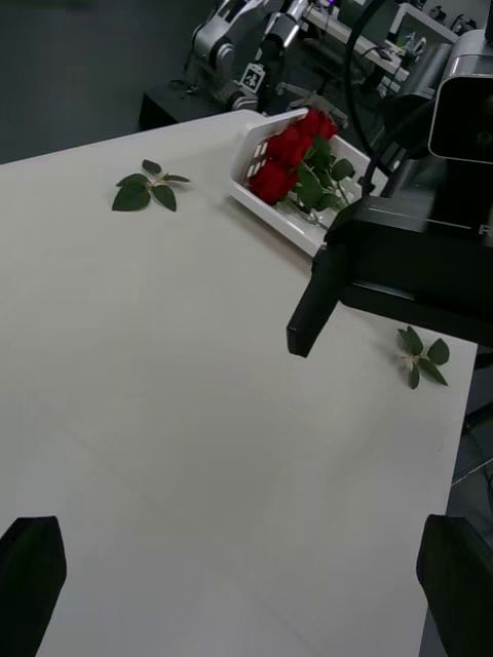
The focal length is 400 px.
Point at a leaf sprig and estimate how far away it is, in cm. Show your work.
Location: (133, 192)
Opposite edges: (121, 180), (176, 206)
Size in the image = sqrt((176 - 121)**2 + (206 - 180)**2) = 61 px
Real size ~ 9.1 cm
Distance = focal length * real size / size in the image = 400 * 9.1 / 61 = 59.7 cm
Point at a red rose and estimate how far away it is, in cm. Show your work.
Location: (271, 183)
Opposite edges: (259, 198), (284, 168)
Size in the image = sqrt((284 - 259)**2 + (198 - 168)**2) = 39 px
Real size ~ 6.5 cm
Distance = focal length * real size / size in the image = 400 * 6.5 / 39 = 66.7 cm
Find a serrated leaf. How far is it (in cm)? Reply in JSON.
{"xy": [439, 352], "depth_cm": 64.9}
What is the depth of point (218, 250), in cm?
60.9
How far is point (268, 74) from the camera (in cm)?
176.7
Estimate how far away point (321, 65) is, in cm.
309.6
